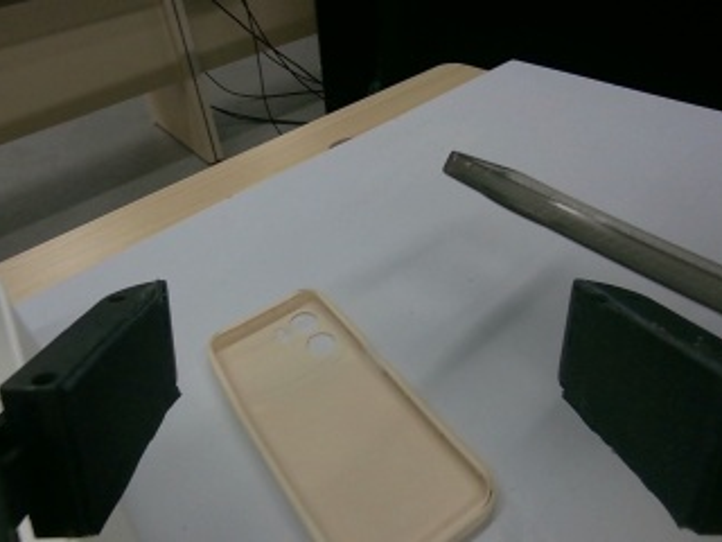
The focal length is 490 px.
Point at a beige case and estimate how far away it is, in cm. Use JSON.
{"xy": [384, 479], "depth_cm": 23.2}
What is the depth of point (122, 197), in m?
1.755
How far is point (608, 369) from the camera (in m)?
0.085
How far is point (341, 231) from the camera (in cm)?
37.9
